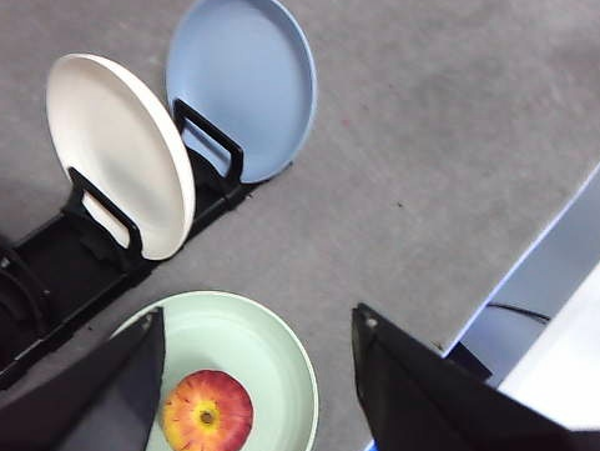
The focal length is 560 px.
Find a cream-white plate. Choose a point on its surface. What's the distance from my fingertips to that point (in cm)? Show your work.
Where the fingertips would meet: pixel (258, 325), depth ≈ 13.3 cm
Cream-white plate: pixel (119, 154), depth ≈ 55.0 cm
Ahead = object depth - fingertip depth = 55.0 - 13.3 = 41.7 cm
Right of the fingertips ≈ -13.6 cm
Down from the fingertips ≈ -8.2 cm
Distance = √(ahead² + right² + down²) = √(41.7² + (-13.6)² + (-8.2)²) = 44.6 cm
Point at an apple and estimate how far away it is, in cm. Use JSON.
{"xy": [208, 416], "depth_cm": 42.9}
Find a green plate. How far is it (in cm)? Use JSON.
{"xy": [268, 347], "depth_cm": 52.4}
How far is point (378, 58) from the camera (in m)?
0.75
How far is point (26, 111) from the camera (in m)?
0.69
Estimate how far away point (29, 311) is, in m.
0.53
